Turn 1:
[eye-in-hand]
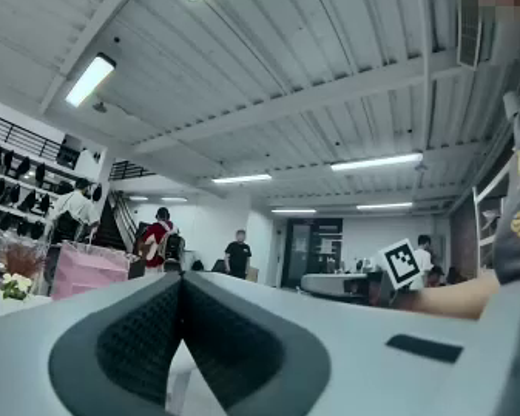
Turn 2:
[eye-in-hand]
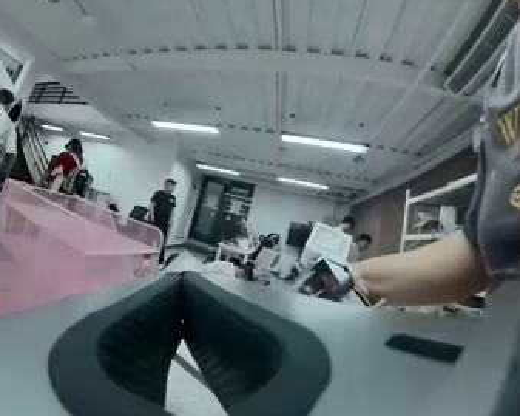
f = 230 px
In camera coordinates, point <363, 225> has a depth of 18.4 feet.
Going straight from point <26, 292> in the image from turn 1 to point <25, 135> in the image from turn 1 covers 30.1 feet.
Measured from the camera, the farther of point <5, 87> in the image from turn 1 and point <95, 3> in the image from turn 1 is point <5, 87> in the image from turn 1.
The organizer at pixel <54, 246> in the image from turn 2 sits 0.9 feet from the camera.
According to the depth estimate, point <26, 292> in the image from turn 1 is 1.7 feet from the camera.
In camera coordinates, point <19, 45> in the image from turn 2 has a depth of 4.9 feet.
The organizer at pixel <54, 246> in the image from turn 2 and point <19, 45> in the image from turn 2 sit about 12.2 feet from each other.
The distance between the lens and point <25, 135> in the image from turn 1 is 17.1 feet.
